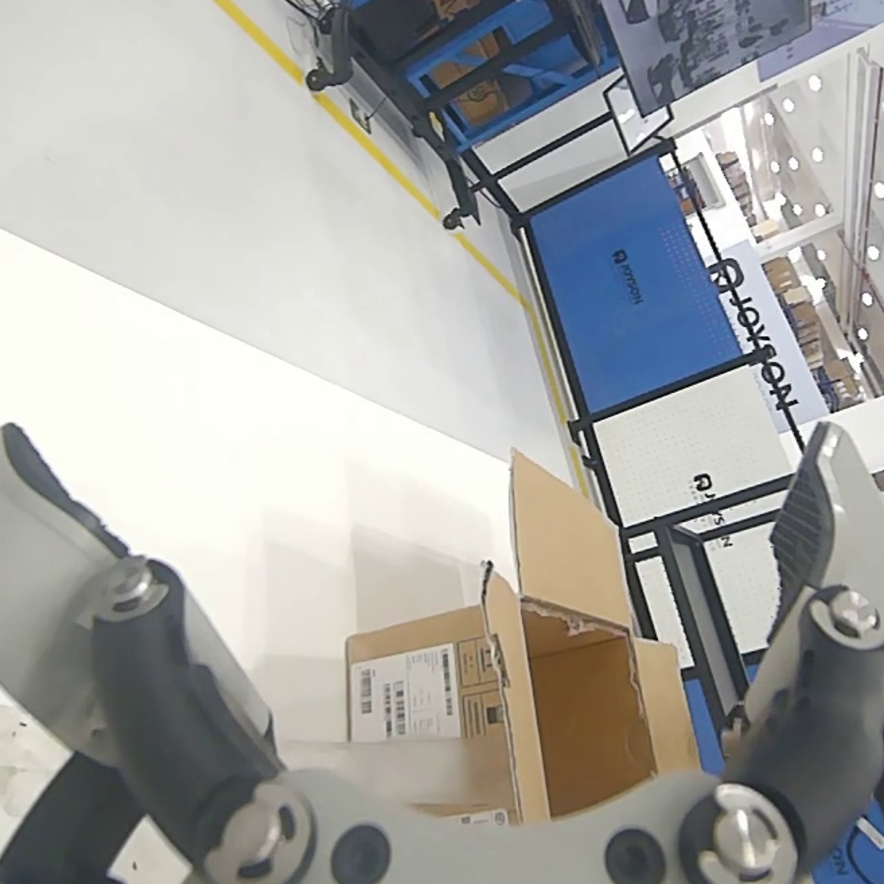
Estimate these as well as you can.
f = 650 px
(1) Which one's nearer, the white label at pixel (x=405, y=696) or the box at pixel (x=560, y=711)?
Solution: The white label.
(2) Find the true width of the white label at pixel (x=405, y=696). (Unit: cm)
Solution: 5.8 cm wide.
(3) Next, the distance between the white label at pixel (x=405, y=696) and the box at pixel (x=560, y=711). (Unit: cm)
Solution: Just about 30.3 cm.
